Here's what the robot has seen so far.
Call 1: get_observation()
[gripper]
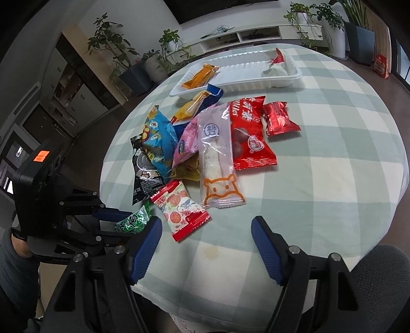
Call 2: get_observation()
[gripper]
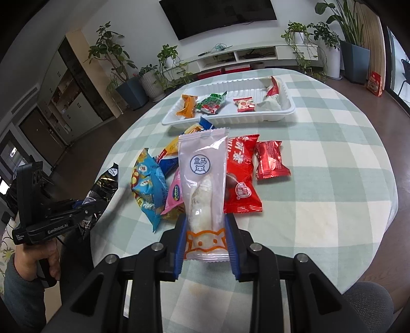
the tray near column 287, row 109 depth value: 23.8 centimeters
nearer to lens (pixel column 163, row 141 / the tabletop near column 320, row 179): the tabletop near column 320, row 179
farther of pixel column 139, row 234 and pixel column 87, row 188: pixel column 87, row 188
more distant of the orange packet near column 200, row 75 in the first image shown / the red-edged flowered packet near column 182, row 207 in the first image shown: the orange packet
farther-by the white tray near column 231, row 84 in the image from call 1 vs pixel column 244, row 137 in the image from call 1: 9.1 centimeters
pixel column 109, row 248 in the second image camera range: 20.4 centimeters
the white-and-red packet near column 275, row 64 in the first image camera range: 21.1 centimeters
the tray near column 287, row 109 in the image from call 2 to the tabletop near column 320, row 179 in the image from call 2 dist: 14.9 centimeters
